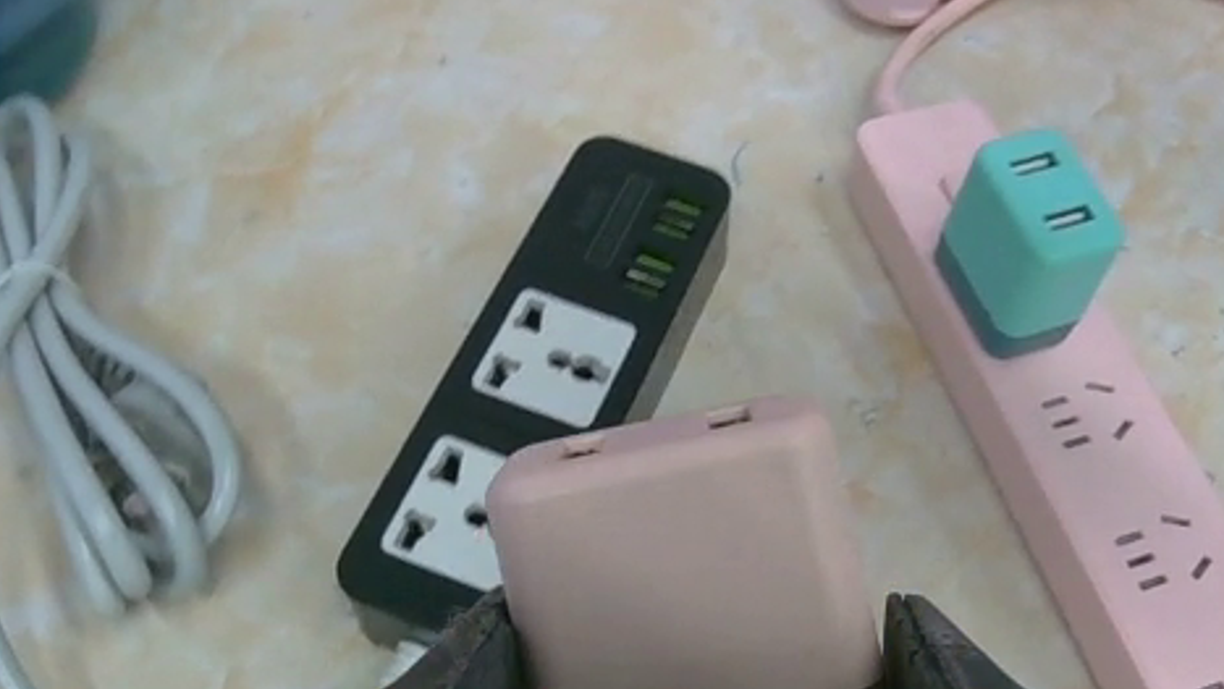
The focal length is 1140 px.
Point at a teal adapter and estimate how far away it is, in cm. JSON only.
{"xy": [1028, 242], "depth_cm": 27.3}
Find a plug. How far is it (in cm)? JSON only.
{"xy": [672, 559], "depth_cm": 12.4}
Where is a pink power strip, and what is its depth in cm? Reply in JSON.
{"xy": [1133, 530], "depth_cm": 29.0}
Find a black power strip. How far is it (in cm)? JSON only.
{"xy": [541, 399], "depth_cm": 29.3}
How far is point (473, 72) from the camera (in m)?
0.384
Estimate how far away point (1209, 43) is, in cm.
41.6
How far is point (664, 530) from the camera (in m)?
0.123
